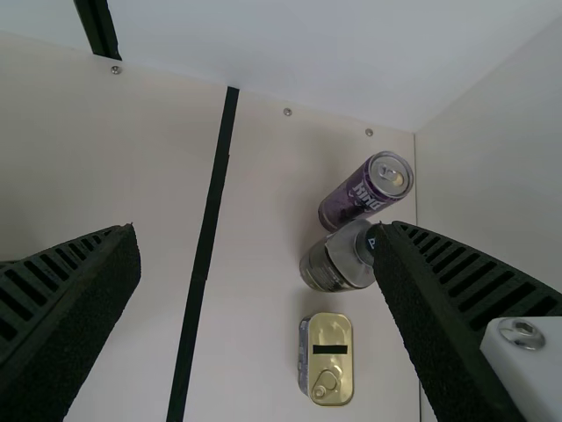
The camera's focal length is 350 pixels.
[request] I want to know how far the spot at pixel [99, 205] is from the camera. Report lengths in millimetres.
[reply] It's 429 mm away.
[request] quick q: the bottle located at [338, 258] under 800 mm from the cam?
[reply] yes
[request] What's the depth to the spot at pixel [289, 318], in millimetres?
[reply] 445 mm from the camera.
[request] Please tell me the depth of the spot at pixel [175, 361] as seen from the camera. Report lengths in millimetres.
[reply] Depth: 397 mm.
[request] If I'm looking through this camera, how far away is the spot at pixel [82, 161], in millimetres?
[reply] I'd estimate 440 mm.
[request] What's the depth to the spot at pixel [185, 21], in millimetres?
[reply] Roughly 425 mm from the viewpoint.
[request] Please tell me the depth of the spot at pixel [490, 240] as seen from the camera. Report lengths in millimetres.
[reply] I'd say 402 mm.
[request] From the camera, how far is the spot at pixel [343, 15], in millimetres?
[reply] Roughly 398 mm.
